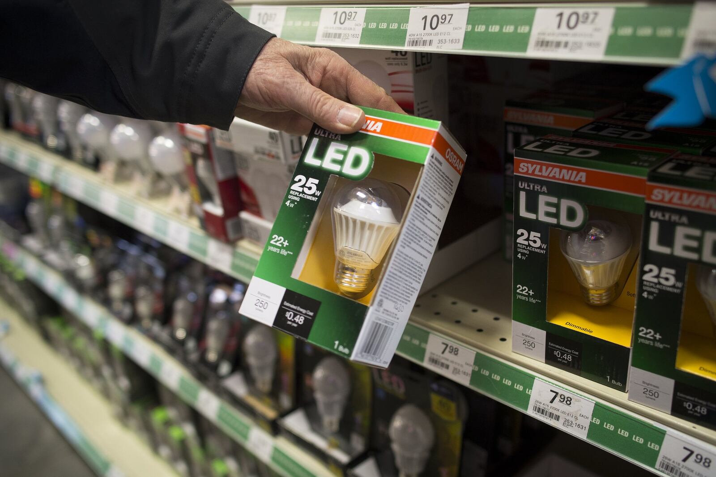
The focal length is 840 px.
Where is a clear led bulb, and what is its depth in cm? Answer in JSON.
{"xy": [363, 232], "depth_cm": 68.2}
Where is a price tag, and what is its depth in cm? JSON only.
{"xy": [571, 32], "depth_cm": 57.1}
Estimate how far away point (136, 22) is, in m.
0.71
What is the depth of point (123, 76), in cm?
73.9
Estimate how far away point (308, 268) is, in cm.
69.8
